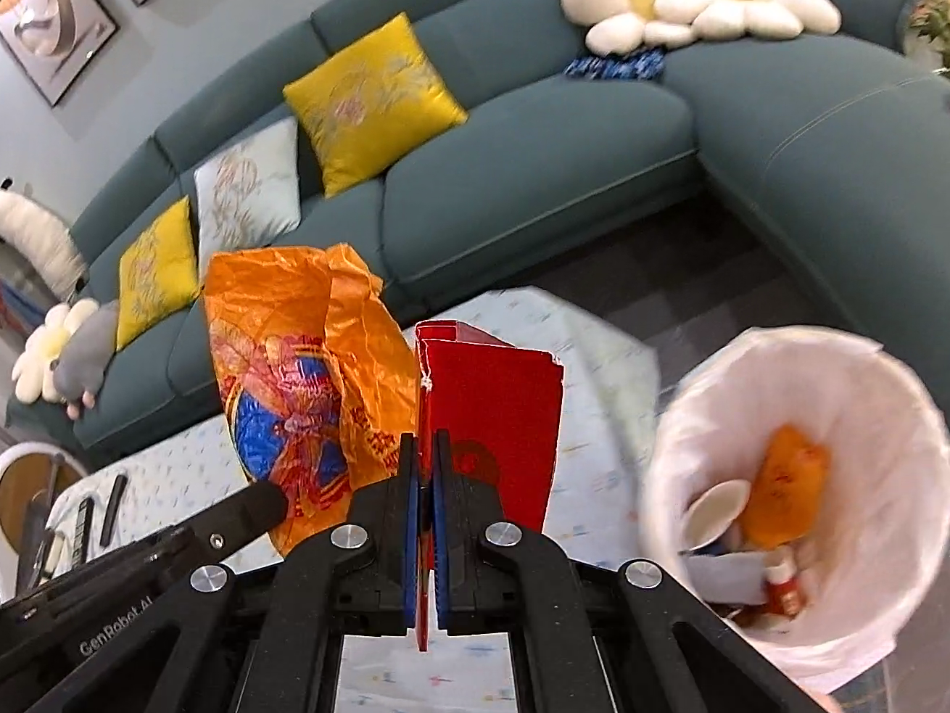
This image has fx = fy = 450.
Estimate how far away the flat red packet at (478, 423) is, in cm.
13.2
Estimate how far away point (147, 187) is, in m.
1.395
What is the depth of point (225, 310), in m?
0.171
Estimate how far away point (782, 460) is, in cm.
31.5
